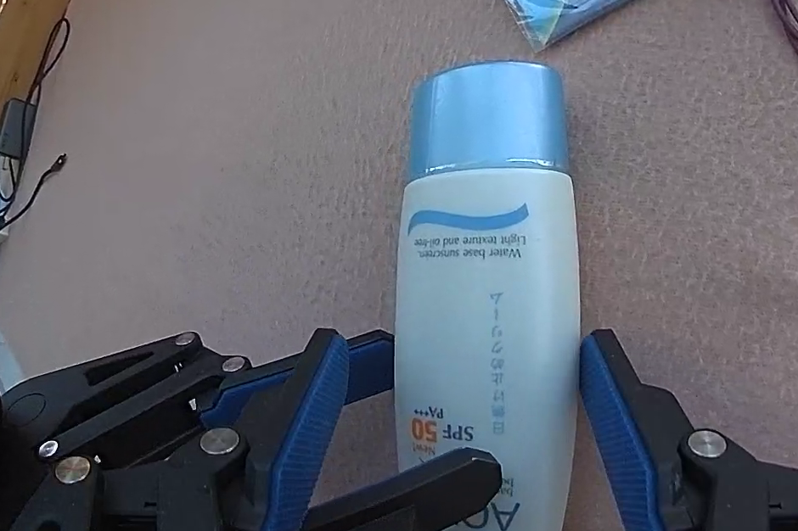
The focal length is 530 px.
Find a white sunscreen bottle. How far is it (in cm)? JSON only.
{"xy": [489, 276], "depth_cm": 11.5}
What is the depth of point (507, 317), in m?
0.113
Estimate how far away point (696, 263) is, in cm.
12.0
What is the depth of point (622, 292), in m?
0.128
